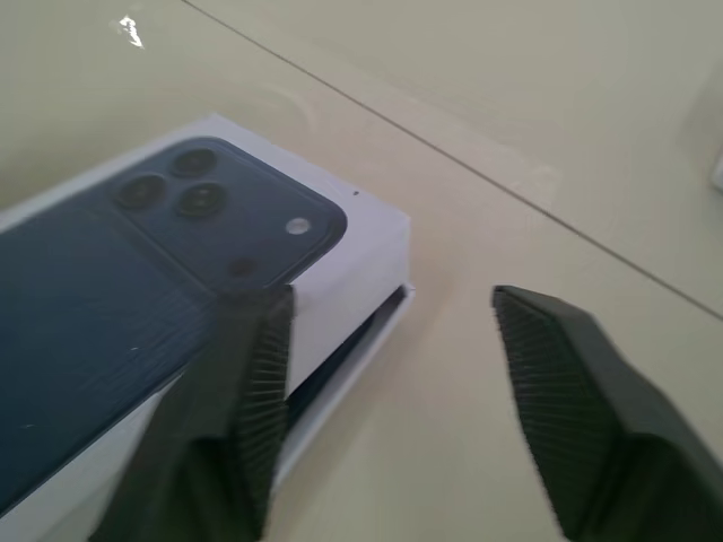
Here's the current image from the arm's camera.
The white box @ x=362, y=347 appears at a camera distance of 14.2 cm.
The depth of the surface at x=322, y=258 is 12.4 cm.
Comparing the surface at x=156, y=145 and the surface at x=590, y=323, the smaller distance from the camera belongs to the surface at x=590, y=323.
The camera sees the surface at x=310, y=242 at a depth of 12.7 cm.
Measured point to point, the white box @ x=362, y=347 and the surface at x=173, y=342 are 5.8 cm apart.
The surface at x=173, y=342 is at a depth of 10.6 cm.
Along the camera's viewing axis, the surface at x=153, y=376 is 10.0 cm out.
